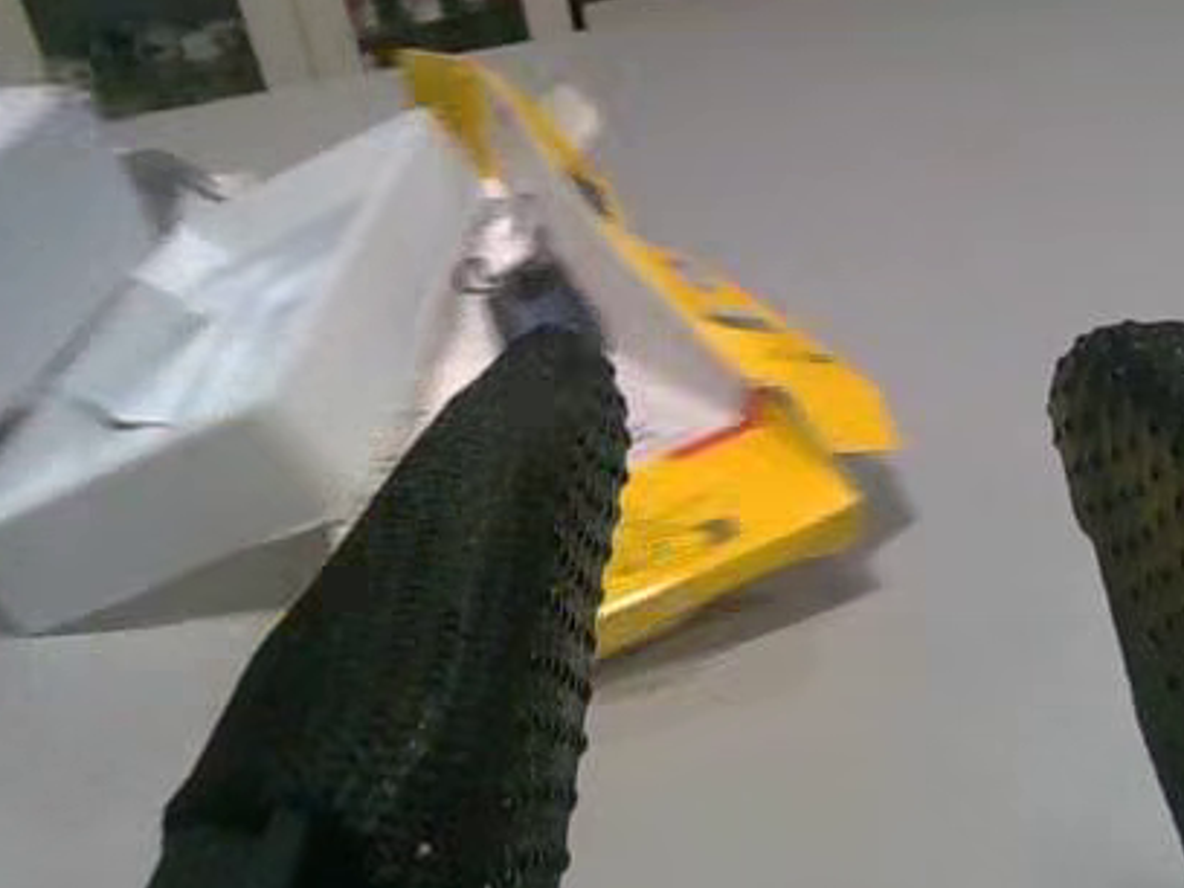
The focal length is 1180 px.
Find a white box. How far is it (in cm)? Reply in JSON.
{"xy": [233, 401], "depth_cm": 25.0}
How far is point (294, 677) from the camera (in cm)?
6.3
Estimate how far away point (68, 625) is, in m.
0.271
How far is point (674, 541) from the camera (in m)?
0.242
